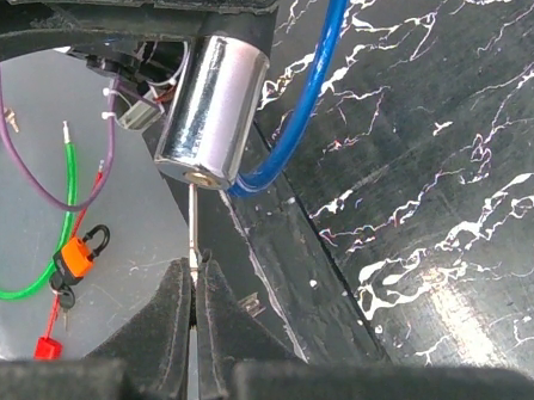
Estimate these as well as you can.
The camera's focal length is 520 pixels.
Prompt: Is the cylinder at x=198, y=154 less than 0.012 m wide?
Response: No

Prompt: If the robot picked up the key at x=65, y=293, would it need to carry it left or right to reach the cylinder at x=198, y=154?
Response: Right

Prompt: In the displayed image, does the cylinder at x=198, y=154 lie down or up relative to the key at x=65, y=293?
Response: Up

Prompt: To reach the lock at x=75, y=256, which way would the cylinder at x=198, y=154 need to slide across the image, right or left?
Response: Left

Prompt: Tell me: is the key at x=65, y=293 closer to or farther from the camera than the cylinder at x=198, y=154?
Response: Farther

